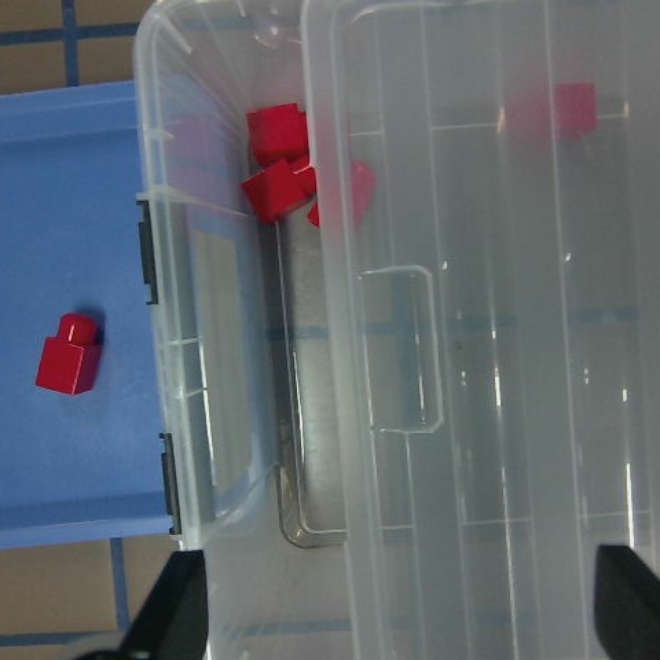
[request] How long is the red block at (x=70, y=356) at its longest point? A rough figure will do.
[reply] That's around 2 inches.
